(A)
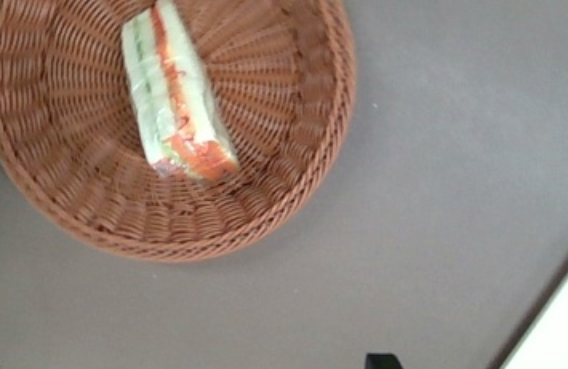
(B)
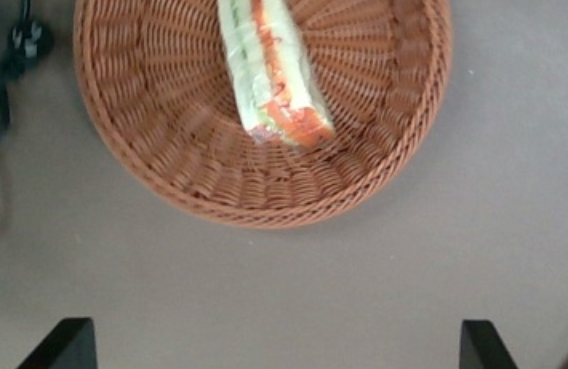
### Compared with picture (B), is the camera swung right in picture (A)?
yes

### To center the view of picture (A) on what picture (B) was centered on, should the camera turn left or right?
left

